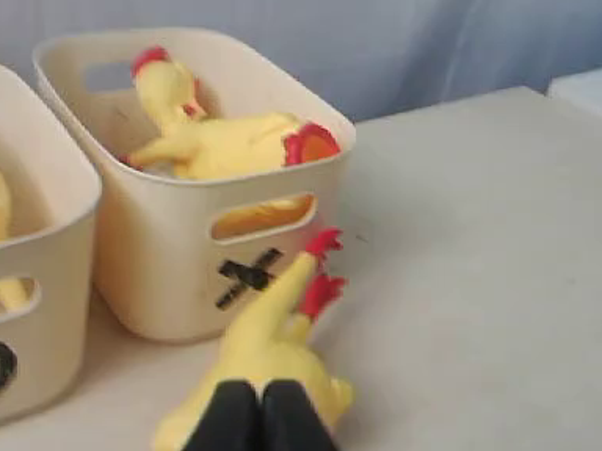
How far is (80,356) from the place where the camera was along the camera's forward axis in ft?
1.584

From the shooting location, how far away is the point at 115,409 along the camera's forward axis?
1.571 ft

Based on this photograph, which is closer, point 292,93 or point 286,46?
point 292,93

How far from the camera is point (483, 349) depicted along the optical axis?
577 millimetres

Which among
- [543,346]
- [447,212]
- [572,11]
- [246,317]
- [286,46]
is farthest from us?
[572,11]

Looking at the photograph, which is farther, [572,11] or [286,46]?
[572,11]

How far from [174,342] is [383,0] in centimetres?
56.4

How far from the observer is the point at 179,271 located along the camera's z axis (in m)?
0.487

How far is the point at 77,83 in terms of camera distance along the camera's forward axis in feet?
2.069

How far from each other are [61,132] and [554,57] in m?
0.862

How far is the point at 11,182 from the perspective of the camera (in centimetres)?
53.5

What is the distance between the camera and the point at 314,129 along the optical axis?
1.634 feet

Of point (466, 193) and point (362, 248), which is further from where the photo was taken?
point (466, 193)

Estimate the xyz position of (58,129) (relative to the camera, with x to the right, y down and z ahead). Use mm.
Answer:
(-155, -62, 487)

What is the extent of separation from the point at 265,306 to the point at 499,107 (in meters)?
0.602

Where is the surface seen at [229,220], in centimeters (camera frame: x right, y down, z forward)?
(-4.6, -0.4, 49.5)

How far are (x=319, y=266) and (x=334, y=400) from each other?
0.115m

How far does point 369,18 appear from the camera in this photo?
36.83 inches

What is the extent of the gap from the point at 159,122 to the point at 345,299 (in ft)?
0.698

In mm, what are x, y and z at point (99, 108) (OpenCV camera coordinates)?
(-173, -100, 654)

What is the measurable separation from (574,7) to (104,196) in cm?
85.0

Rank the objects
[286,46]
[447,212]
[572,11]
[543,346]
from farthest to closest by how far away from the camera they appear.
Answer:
[572,11], [286,46], [447,212], [543,346]

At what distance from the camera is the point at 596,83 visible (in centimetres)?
102.7
